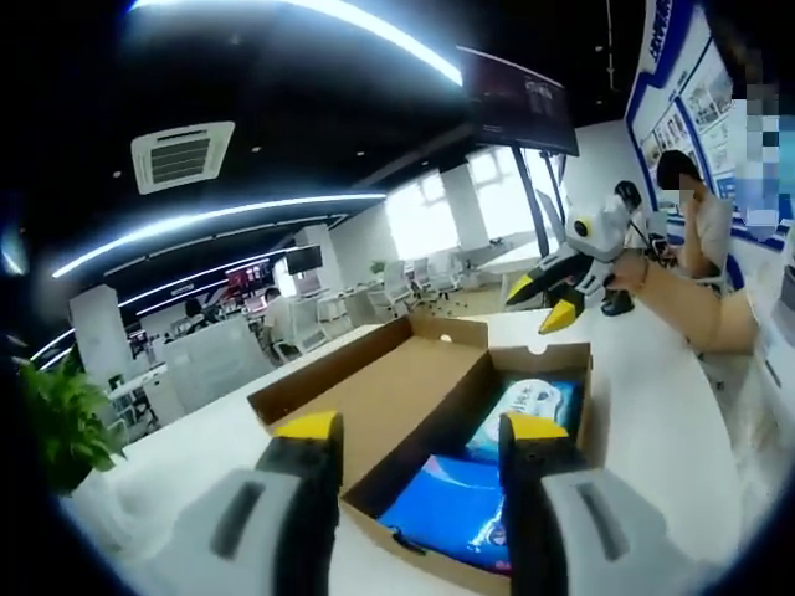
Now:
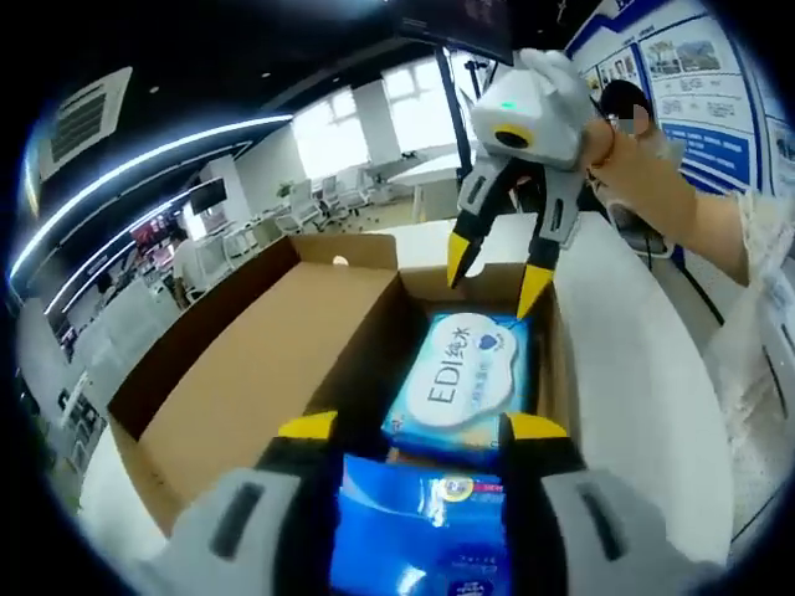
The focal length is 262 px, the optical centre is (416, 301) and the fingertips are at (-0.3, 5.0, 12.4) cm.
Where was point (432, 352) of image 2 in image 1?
[506, 402]
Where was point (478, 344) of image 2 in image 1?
[537, 397]
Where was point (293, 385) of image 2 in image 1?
[402, 420]
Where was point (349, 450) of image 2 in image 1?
[437, 453]
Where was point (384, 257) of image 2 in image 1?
[478, 338]
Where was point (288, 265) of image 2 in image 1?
[404, 337]
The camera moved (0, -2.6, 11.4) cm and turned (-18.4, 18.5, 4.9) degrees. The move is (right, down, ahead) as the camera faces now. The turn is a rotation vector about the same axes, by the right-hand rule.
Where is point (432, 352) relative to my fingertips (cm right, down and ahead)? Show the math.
In image 1: (506, 402)
Lens distortion: too large to triangulate
Depth ≈ 20.7 cm
Right of the camera = (x - centre x) × depth / focal length = (432 - 416) × 20.7 / 262 = 1.3 cm
Down from the camera = (y - centre y) × depth / focal length = (352 - 301) × 20.7 / 262 = 4.0 cm
From the fingertips = (right, down, depth) - fingertips = (1.3, 4.0, 20.7) - (-0.3, 5.0, 12.4) = (1.6, -1.0, 8.3) cm
Between the fingers? no
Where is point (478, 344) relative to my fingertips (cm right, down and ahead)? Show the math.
In image 1: (537, 397)
Lens distortion: too large to triangulate
Depth ≈ 19.9 cm
Right of the camera ≈ 4.9 cm
Down from the camera ≈ 3.4 cm
From the fingertips = (right, down, depth) - fingertips = (4.9, 3.4, 19.9) - (-0.3, 5.0, 12.4) = (5.2, -1.6, 7.5) cm
Between the fingers? no
